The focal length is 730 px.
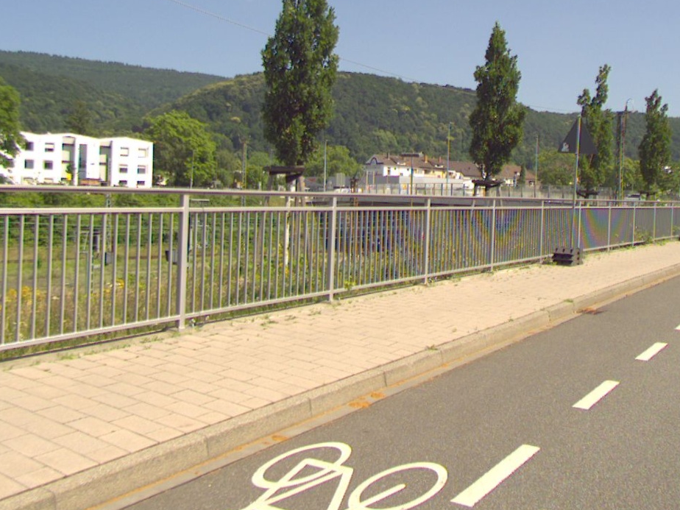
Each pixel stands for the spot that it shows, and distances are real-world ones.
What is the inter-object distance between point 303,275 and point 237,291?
139 centimetres

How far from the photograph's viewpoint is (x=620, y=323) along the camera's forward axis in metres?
8.89

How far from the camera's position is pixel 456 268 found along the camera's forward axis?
1394 cm

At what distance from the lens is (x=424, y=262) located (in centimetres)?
1102

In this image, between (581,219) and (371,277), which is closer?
(371,277)

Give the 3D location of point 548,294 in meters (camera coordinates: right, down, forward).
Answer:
(2.94, 0.52, 10.36)

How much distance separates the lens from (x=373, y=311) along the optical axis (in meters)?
8.33

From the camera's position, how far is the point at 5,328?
6994 millimetres

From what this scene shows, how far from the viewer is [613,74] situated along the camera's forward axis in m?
22.2

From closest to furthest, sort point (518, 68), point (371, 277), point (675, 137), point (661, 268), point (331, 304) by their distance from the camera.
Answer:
point (331, 304) → point (371, 277) → point (661, 268) → point (518, 68) → point (675, 137)

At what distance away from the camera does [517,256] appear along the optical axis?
14.1m

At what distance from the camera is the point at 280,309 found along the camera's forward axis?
8.29 meters

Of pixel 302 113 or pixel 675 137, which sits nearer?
pixel 302 113

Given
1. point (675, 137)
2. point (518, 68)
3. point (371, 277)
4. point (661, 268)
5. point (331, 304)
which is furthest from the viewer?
point (675, 137)

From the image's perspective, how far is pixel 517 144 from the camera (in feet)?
54.3

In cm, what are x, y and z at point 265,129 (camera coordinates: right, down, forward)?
(-113, -185, 1101)

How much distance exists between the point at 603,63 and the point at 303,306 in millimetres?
17680

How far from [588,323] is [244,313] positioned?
4.13 meters

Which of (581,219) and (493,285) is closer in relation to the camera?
(493,285)

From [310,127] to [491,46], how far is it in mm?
7504

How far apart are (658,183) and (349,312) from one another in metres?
23.4

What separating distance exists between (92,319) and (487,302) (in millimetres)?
4842

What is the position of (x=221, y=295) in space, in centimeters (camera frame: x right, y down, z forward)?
(-141, 46, 880)
